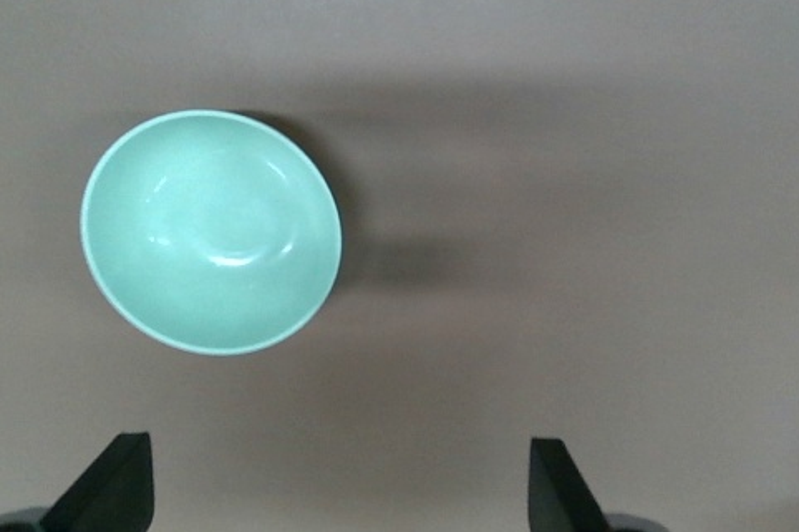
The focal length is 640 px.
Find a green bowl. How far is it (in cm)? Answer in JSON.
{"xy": [209, 224], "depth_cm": 38.3}
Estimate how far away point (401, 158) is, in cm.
37.4
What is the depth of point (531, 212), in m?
0.383
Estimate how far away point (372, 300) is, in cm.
40.4
